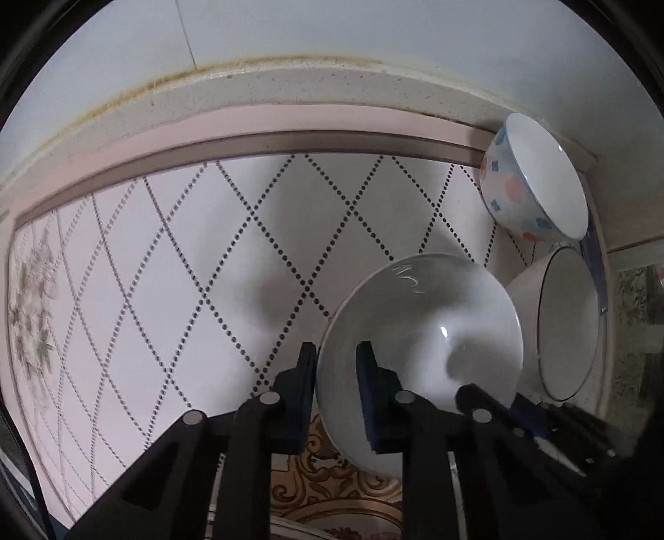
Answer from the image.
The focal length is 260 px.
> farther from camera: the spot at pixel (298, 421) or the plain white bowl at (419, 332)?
The plain white bowl at (419, 332)
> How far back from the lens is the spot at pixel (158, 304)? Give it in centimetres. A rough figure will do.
Approx. 15 cm
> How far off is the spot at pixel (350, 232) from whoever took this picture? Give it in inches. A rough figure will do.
Approx. 7 in
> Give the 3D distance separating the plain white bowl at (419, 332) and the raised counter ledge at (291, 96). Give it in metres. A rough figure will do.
Approx. 0.21 m
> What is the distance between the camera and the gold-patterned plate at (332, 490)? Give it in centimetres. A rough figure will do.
Approx. 14 cm
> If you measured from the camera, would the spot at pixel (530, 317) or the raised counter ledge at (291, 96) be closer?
The spot at pixel (530, 317)
